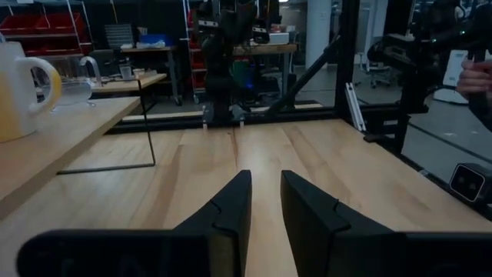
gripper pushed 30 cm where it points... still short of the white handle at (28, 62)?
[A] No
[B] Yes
[A] No
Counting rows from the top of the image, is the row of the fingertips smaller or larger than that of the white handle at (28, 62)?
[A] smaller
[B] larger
[B] larger
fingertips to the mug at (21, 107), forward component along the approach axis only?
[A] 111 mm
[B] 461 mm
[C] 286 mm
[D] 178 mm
[D] 178 mm
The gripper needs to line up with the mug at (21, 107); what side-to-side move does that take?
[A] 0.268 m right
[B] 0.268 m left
[B] 0.268 m left
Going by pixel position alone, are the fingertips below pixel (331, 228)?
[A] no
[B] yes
[A] no
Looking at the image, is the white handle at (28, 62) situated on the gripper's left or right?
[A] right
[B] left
[B] left
